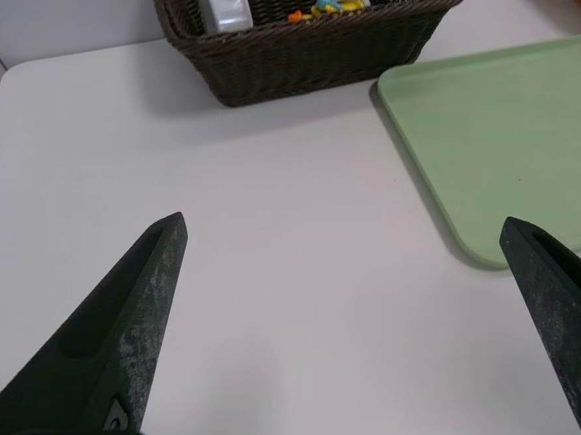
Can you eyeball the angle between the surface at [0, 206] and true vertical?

roughly 90°

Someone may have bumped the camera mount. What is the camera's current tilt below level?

roughly 52°

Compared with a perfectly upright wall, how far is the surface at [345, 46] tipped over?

roughly 21°

